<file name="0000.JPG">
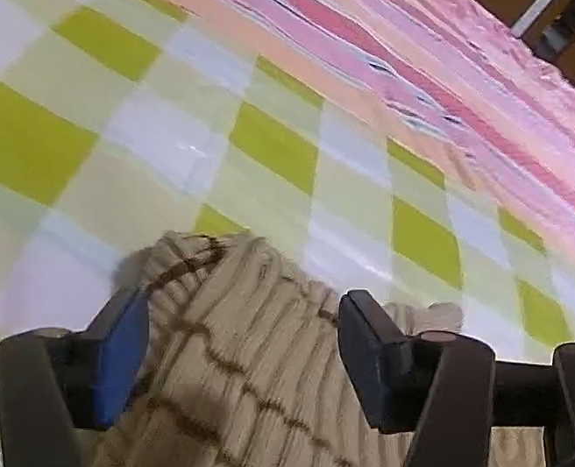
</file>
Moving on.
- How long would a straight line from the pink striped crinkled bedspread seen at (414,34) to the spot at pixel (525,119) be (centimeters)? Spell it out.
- eighteen centimetres
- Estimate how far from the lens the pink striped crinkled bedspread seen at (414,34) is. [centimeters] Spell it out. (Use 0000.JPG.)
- seventy-two centimetres
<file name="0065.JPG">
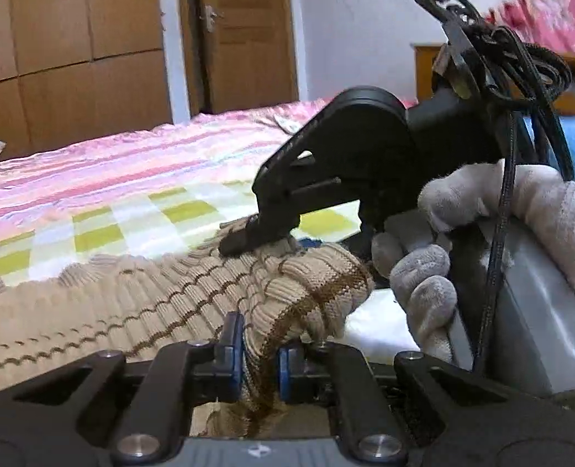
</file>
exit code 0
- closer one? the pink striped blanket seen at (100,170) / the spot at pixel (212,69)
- the pink striped blanket seen at (100,170)
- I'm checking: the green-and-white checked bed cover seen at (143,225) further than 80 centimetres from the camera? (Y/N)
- N
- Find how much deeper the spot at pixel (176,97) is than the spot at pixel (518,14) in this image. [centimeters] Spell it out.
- one hundred six centimetres
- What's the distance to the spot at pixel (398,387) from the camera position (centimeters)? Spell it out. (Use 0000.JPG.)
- eleven centimetres
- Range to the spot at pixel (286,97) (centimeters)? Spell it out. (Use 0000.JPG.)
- forty-three centimetres
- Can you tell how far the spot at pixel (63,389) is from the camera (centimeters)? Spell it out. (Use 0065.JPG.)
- eight centimetres
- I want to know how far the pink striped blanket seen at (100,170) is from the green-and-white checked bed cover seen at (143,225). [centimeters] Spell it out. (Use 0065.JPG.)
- thirty-nine centimetres
